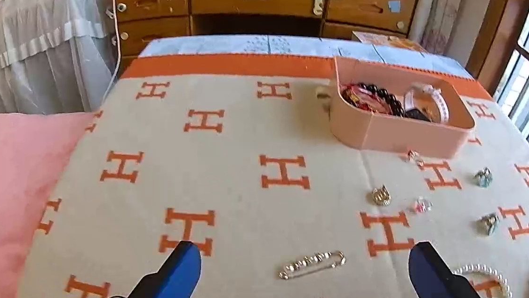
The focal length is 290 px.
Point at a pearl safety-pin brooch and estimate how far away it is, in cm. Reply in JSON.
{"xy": [322, 261], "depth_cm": 22.0}
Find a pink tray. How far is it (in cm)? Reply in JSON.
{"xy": [359, 129], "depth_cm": 29.8}
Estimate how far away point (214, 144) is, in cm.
29.8
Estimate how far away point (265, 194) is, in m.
0.261
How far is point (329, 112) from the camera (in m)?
0.343
